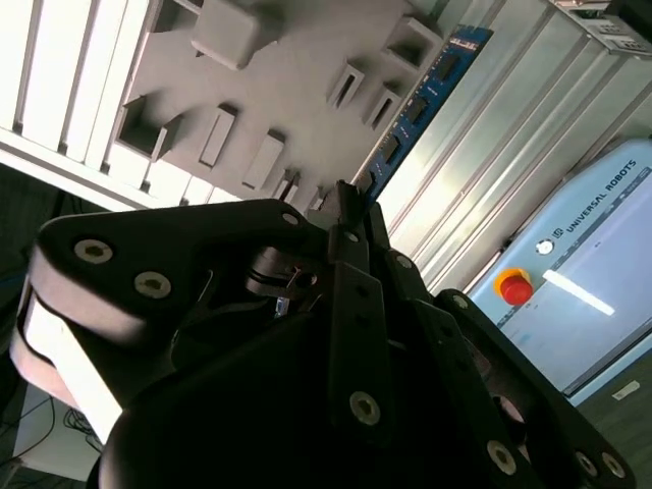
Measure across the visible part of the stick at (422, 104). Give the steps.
Actual size ≈ 6.2 cm
Edges: (373, 174), (477, 27)
Size in pixels = √((477 − 373)² + (174 − 27)²) = 180 px
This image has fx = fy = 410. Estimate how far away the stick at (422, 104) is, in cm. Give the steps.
Depth = focal length × actual size ÷ size in pixels = 410 × 6.2 ÷ 180 = 14.1 cm
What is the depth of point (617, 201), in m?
0.37
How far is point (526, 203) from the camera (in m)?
0.40
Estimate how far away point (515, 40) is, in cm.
32.7
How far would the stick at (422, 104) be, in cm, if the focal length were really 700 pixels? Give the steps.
Depth = focal length × actual size ÷ size in pixels = 700 × 6.2 ÷ 180 = 24.1 cm
